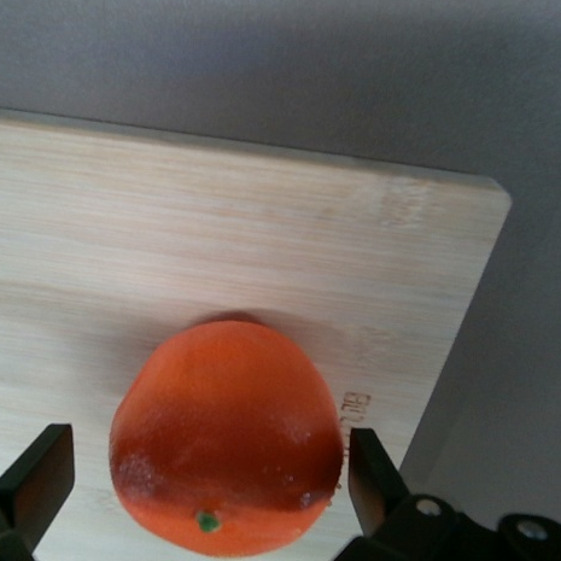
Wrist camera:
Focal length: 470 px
How far do you have to raise or lower the gripper, in its own frame, to point straight at the orange? Use a full sentence.
To line the gripper up with the orange in its own frame, it must move 0.022m up.
What side-to-side motion aligns the claw with the orange? Use a full sentence.
Seen from the wrist camera, the orange is offset from the fingertips by 0.006m right.
Find the distance between the orange and the camera. Use a full sentence.
The image puts the orange at a depth of 0.124m.
